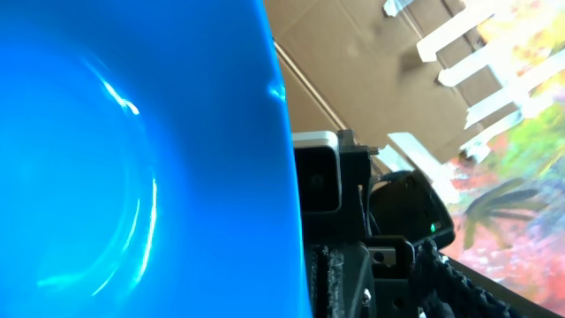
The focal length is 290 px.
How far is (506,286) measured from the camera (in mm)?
1038

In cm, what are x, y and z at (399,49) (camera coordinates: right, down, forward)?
(30.8, -29.3, 75.6)

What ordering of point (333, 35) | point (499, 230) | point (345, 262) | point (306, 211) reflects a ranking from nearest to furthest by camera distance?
point (345, 262)
point (306, 211)
point (333, 35)
point (499, 230)

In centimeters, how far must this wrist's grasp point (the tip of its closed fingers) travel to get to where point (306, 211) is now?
7.4

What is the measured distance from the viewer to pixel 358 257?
145 millimetres

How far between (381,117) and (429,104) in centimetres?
13.5

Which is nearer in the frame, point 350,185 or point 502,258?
point 350,185

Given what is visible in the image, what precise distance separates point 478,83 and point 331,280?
865 millimetres

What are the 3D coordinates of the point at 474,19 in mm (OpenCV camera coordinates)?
(490, -358, 727)

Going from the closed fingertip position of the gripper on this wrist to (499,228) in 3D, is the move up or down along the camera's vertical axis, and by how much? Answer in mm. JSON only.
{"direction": "down", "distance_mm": 196}

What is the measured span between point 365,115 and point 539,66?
1.542 feet

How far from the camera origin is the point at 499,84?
778 mm

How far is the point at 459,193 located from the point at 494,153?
0.158 metres

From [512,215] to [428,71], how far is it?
0.576 metres

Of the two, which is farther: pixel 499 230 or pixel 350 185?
pixel 499 230

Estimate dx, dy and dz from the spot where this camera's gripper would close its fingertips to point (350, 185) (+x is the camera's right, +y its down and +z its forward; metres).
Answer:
(0.038, -0.019, 0.062)

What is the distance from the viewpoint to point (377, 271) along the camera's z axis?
0.555 ft

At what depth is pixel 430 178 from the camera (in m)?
0.889

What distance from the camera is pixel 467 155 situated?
861 mm

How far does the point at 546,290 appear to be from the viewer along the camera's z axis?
1.026 m

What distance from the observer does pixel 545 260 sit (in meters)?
0.983

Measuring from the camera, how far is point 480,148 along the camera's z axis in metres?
0.852

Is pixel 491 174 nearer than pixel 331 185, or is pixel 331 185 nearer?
pixel 331 185

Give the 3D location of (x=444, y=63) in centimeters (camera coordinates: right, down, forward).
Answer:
(43.3, -25.9, 76.4)

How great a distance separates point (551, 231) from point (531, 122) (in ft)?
1.348

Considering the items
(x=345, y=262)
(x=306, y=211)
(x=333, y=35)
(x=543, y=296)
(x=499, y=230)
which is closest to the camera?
(x=345, y=262)
